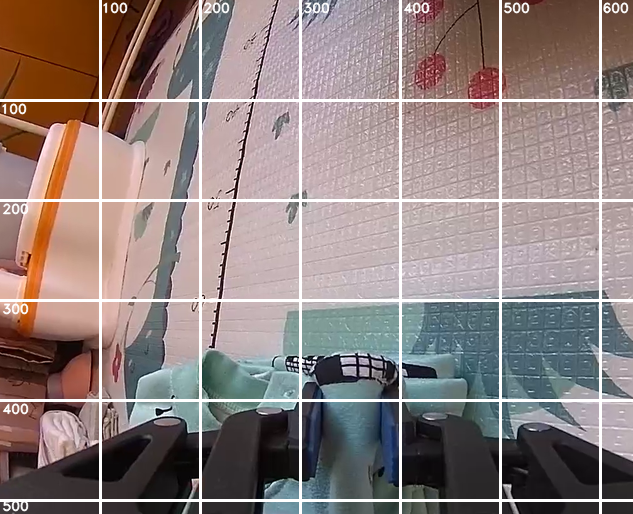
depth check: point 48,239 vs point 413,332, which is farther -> Point 48,239.
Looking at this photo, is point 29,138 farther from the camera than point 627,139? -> Yep.
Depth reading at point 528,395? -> Approx. 6.3 inches.
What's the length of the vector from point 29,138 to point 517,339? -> Approx. 52.6 inches.
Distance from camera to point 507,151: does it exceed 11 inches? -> Nope.
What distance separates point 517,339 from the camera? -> Approx. 6.8 inches.
